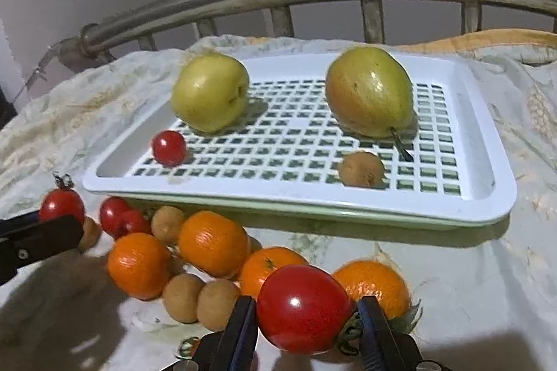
- If the rounder yellow pear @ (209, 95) is ranked as more distant from the camera than the cherry tomato @ (304, 308), is that ranking wrong or correct?
(A) correct
(B) wrong
- (A)
- Would a camera move just long enough to touch the cherry tomato @ (304, 308) be too short to touch the rounder yellow pear?
(A) yes
(B) no
- (A)
- Is it a mistake to think the rounder yellow pear is smaller in real life than the cherry tomato @ (304, 308)?
(A) yes
(B) no
- (A)
- Suppose a coordinate system puts the small tan fruit @ (218, 296) at a higher x than the cherry tomato @ (304, 308). Toward which image side, right or left, does x increase?
(A) right
(B) left
- (B)
